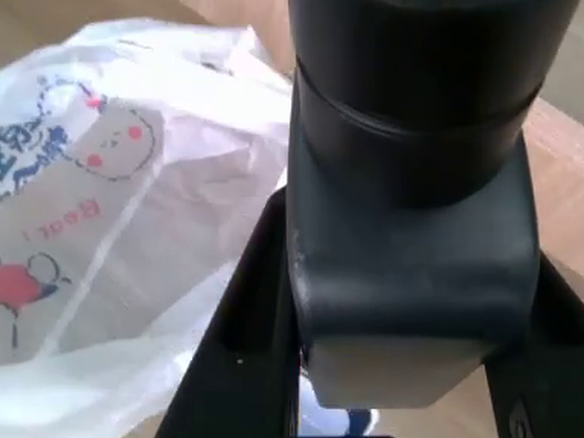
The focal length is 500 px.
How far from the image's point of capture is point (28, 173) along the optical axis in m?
0.394

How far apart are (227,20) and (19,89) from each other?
0.205 m

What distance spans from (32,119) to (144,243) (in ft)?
0.400

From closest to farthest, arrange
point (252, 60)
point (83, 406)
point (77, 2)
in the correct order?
point (83, 406)
point (252, 60)
point (77, 2)

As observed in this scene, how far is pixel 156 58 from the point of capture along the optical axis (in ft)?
1.100

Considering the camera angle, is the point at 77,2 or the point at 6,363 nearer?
the point at 6,363

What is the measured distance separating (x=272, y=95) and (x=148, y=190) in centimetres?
13.5

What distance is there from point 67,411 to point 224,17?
1.188ft

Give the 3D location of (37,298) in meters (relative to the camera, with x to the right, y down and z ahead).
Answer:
(-0.201, 0.063, 0.415)

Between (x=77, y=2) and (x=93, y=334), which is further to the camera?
(x=77, y=2)

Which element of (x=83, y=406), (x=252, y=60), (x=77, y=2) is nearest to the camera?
(x=83, y=406)

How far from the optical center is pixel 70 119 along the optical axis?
16.11 inches

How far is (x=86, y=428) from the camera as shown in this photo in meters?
0.317

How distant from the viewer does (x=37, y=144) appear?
39.3cm

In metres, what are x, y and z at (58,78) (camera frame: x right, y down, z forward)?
(-0.160, -0.097, 0.362)

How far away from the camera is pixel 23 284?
417 millimetres

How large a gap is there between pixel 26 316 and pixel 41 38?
268 mm

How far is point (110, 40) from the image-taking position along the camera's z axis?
0.338m

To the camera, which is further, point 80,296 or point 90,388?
point 80,296

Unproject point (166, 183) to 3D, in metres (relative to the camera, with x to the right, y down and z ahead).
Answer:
(-0.106, -0.030, 0.441)

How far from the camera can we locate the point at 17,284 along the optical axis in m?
0.416

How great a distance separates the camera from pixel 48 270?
0.423 m

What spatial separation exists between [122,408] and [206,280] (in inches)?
4.75
